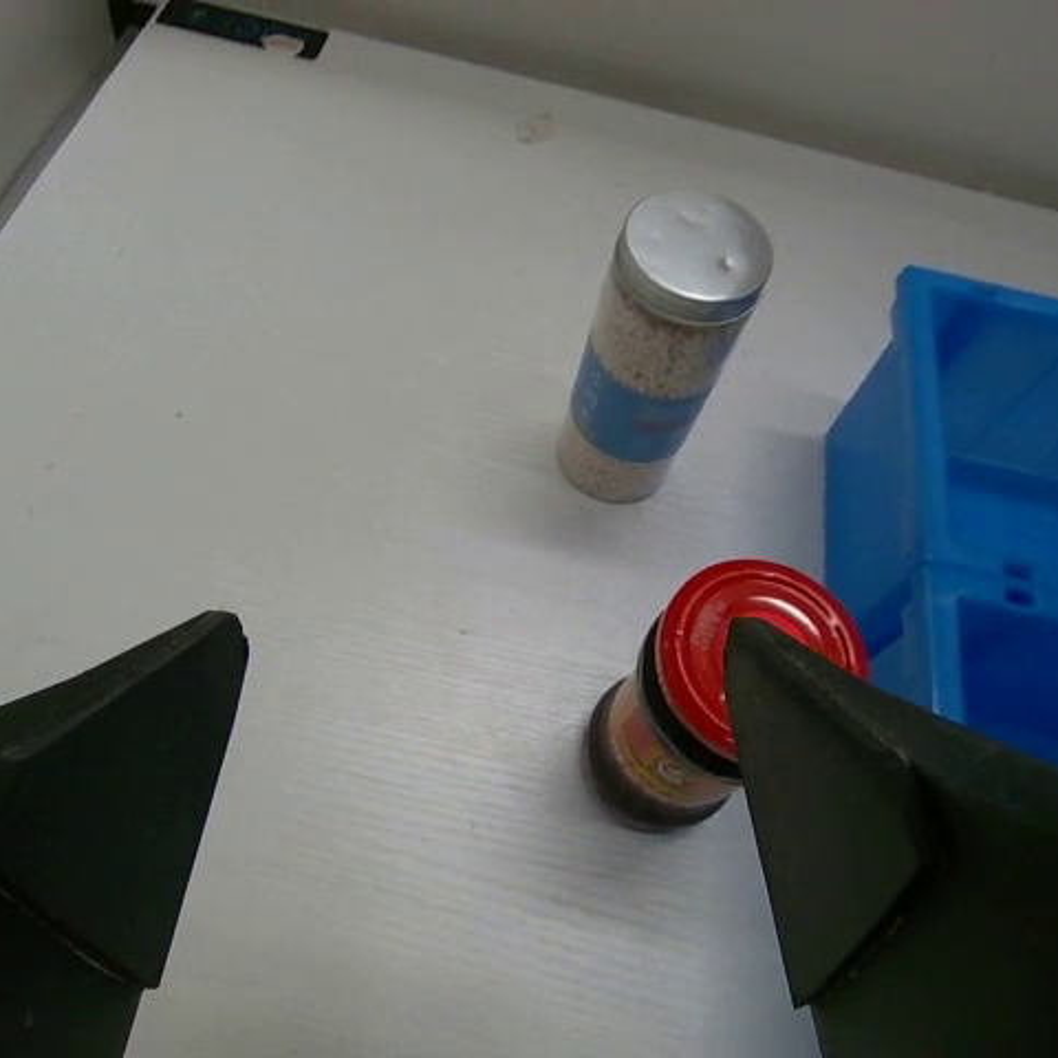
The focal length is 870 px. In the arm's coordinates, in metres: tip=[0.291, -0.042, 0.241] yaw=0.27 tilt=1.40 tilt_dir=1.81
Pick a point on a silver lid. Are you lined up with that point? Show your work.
Silver lid: at (691, 252)
Spot straight below the gripper: (412, 856)
Gap right in the image ≈ 0.083 m
Gap up in the image ≈ 0.189 m
Image right, in the arm's axes = (cos(yaw), sin(yaw)) = (cos(0.27), sin(0.27)) = (0.964, 0.267)
Image up, in the arm's axes = (-sin(yaw), cos(yaw)) = (-0.267, 0.964)
Move = gap right × image right + gap up × image up = 0.083 × (0.964, 0.267) + 0.189 × (-0.267, 0.964) = (0.030, 0.204) m
Goal = tip + move = (0.291, -0.042) + (0.030, 0.204) = (0.321, 0.162) m
Length of the move = √(0.030² + 0.204²) = 0.206 m
Lined up (within 0.02 m)? 0.206 ≥ 0.02, so no
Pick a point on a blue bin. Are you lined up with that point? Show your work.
Blue bin: at (1034, 439)
Spot straight below the gripper: (412, 856)
Gap right in the image ≈ 0.310 m
Gap up in the image ≈ 0.207 m
Image right, in the arm's axes = (cos(yaw), sin(yaw)) = (cos(0.27), sin(0.27)) = (0.964, 0.267)
Image up, in the arm's axes = (-sin(yaw), cos(yaw)) = (-0.267, 0.964)
Move = gap right × image right + gap up × image up = 0.310 × (0.964, 0.267) + 0.207 × (-0.267, 0.964) = (0.244, 0.282) m
Goal = tip + move = (0.291, -0.042) + (0.244, 0.282) = (0.535, 0.240) m
Length of the move = √(0.244² + 0.282²) = 0.373 m
Lined up (within 0.02 m)? 0.373 ≥ 0.02, so no
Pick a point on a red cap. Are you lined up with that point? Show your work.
Red cap: at (735, 589)
Spot straight below the gripper: (412, 856)
Gap right in the image ≈ 0.090 m
Gap up in the image ≈ 0.059 m
Image right, in the arm's axes = (cos(yaw), sin(yaw)) = (cos(0.27), sin(0.27)) = (0.964, 0.267)
Image up, in the arm's axes = (-sin(yaw), cos(yaw)) = (-0.267, 0.964)
Move = gap right × image right + gap up × image up = 0.090 × (0.964, 0.267) + 0.059 × (-0.267, 0.964) = (0.071, 0.081) m
Goal = tip + move = (0.291, -0.042) + (0.071, 0.081) = (0.362, 0.039) m
Length of the move = √(0.071² + 0.081²) = 0.108 m
Lined up (within 0.02 m)? 0.108 ≥ 0.02, so no
